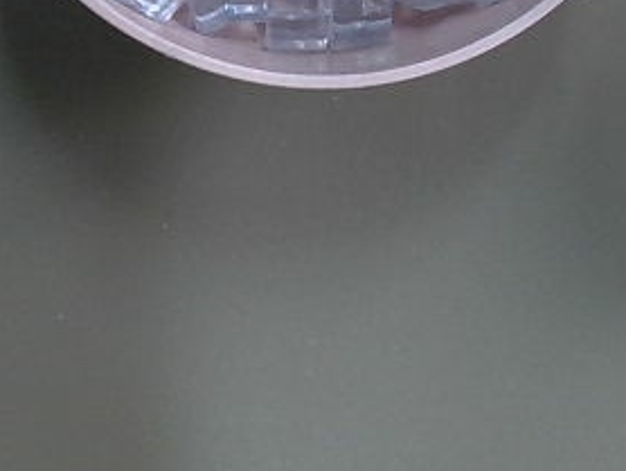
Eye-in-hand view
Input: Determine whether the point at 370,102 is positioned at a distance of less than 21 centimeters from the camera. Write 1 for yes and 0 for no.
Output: 0
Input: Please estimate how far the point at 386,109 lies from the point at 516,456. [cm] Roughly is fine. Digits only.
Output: 13
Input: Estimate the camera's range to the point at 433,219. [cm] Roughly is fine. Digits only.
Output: 38
